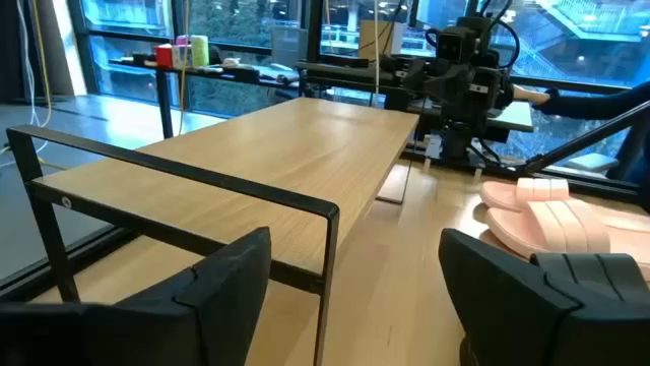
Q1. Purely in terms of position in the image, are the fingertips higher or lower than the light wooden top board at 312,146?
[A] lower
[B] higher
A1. A

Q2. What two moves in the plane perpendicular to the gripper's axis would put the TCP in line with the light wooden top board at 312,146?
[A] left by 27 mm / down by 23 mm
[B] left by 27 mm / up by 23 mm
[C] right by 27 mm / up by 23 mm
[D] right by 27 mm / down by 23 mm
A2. A

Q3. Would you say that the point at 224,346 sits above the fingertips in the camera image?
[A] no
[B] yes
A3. A

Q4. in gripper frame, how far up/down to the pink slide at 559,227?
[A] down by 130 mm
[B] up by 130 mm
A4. A

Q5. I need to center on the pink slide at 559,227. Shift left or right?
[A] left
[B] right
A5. B

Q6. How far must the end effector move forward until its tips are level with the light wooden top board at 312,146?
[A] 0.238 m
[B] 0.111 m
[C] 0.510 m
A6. A

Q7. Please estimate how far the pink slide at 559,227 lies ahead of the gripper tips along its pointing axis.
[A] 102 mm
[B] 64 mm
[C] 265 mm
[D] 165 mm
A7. C

